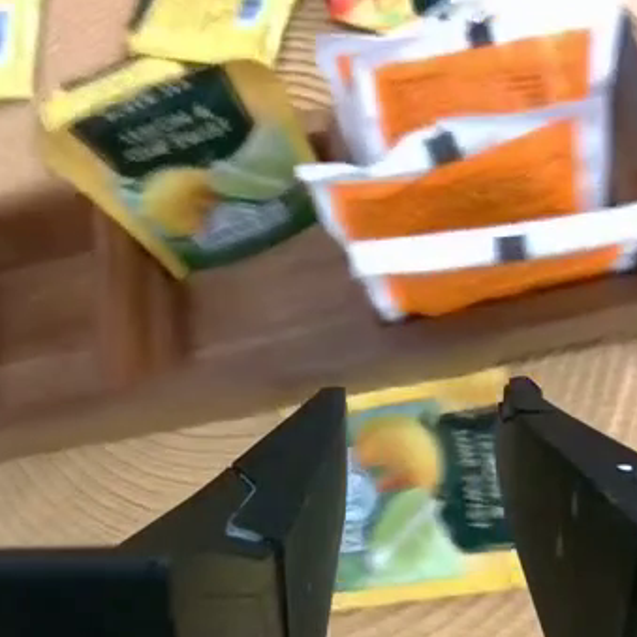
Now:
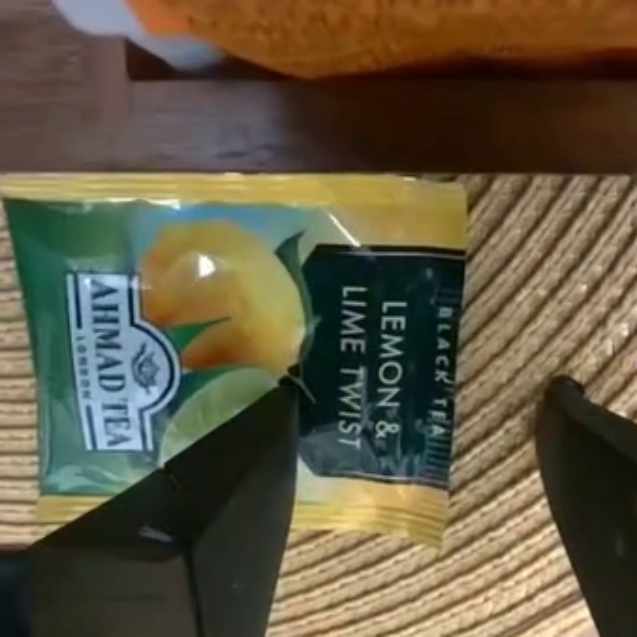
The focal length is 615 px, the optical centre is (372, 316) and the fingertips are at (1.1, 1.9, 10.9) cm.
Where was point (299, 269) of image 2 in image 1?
[434, 428]
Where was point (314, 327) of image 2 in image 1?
[447, 459]
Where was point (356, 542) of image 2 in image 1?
[501, 600]
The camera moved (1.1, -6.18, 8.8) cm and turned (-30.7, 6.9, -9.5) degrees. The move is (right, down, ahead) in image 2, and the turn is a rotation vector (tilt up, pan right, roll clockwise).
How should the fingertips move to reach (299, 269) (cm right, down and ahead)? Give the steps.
In image 1: (434, 428)
Lens distortion: small
Corrected for the turn = (434, 428) rotated by (30.7, -6.9, 9.5) degrees = (368, 92)
Shift in y = 92 − 269 = -177 px
Pixels from centre = 92 − 316 = -224 px
Depth = (focal length × move down − pixels from centre × move ahead) / shift = (615 × (-6.18) − (-224) × 8.8) / (-177) = (-3800.7 − (-1971.2)) / (-177) = -1829.5 / (-177) = 10.3 cm
Right of the camera = (x − centre x) × depth / focal length = (299 − 372) × 10.3 / 615 = -1.2 cm
Down from the camera = (y − centre y) × depth / focal length = (269 − 316) × 10.3 / 615 = -0.8 cm
Offset = (right, down, depth) − fingertips = (-1.2, -0.8, 10.3) − (1.1, 1.9, 10.9) = (-2.3, -2.7, -0.6) cm
Would closing now pinch that exact spot? no
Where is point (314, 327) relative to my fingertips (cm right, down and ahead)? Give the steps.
In image 1: (447, 459)
Lens distortion: small
Corrected for the turn = (447, 459) rotated by (30.7, -6.9, 9.5) degrees = (375, 127)
Shift in y = 127 − 327 = -200 px
Pixels from centre = 127 − 316 = -189 px
Depth = (focal length × move down − pixels from centre × move ahead) / shift = (615 × (-6.18) − (-189) × 8.8) / (-200) = (-3800.7 − (-1663.2)) / (-200) = -2137.5 / (-200) = 10.7 cm
Right of the camera = (x − centre x) × depth / focal length = (314 − 372) × 10.7 / 615 = -1.0 cm
Down from the camera = (y − centre y) × depth / focal length = (327 − 316) × 10.7 / 615 = 0.2 cm
Offset = (right, down, depth) − fingertips = (-1.0, 0.2, 10.7) − (1.1, 1.9, 10.9) = (-2.1, -1.7, -0.2) cm
Would closing now pinch that exact spot? maybe
